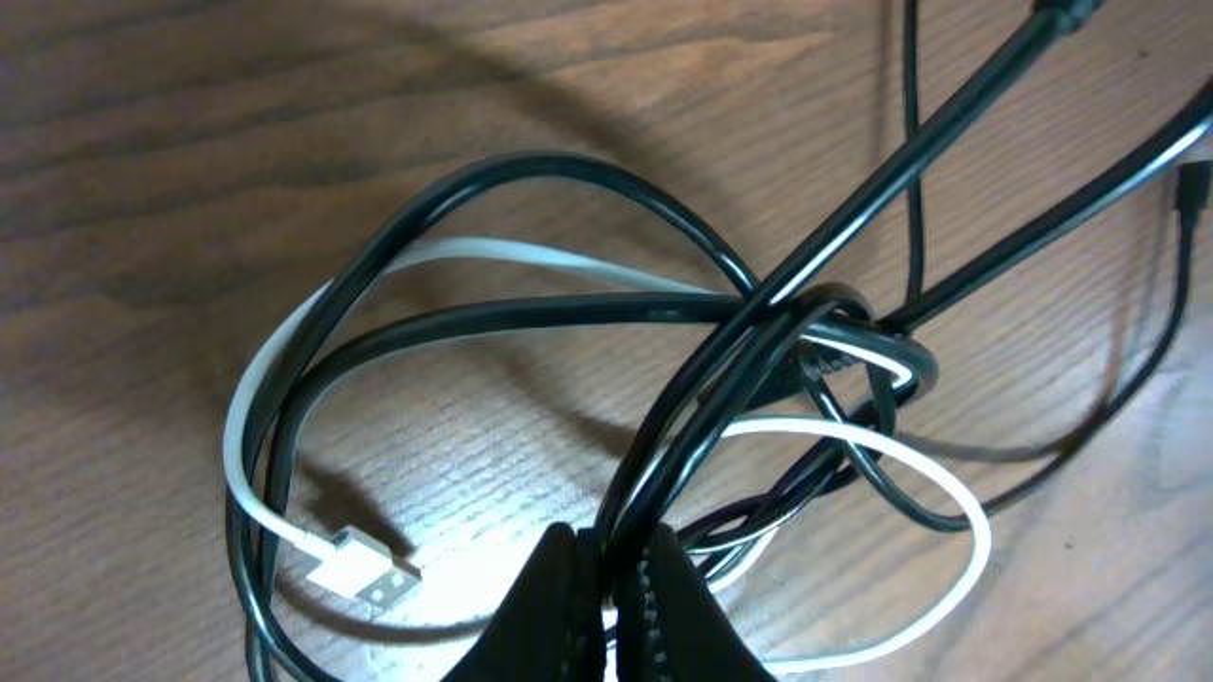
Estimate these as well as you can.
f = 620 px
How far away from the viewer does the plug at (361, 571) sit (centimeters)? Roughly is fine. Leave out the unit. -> 15
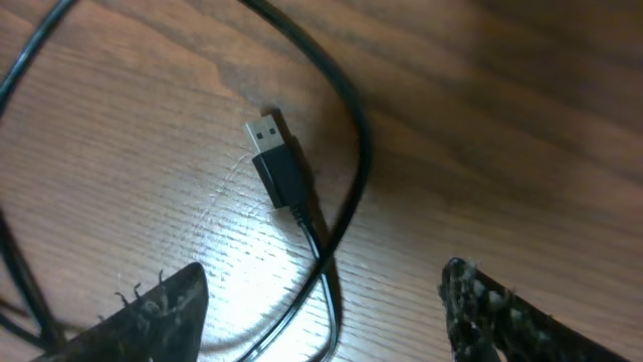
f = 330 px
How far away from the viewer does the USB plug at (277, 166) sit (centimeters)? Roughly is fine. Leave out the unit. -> 12
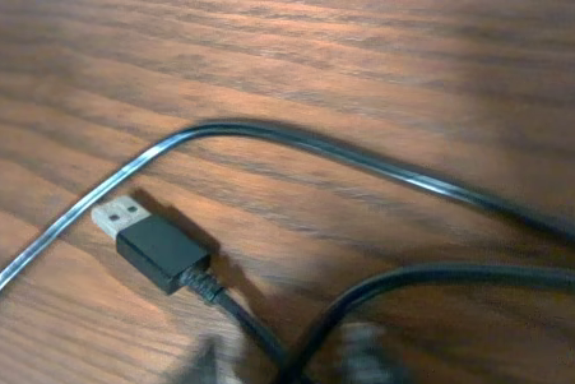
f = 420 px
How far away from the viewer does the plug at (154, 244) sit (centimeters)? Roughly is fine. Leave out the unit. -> 10
